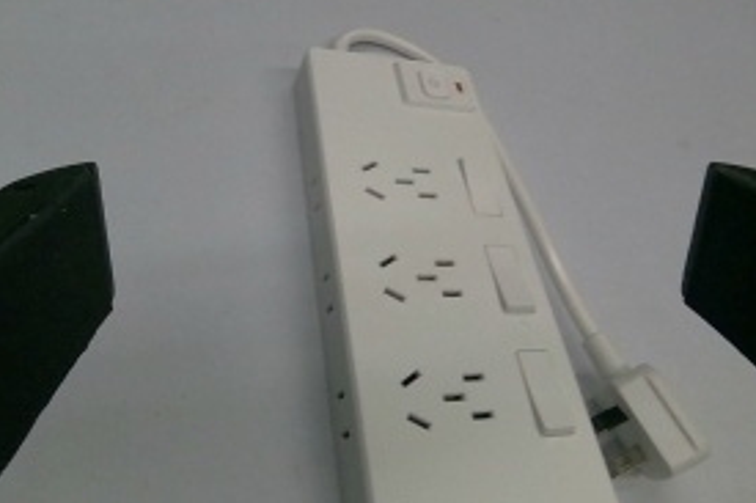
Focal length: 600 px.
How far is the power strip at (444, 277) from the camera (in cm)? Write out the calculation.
Real size ≈ 8.9 cm
Opposite edges: (320, 295), (538, 265)
Apparent size = √((538 - 320)² + (295 - 265)²) = 220 px
Depth = focal length × real size / apparent size = 600 × 8.9 / 220 = 24.3 cm
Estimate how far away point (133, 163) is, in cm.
24.3
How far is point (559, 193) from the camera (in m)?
0.307
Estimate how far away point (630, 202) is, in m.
0.320
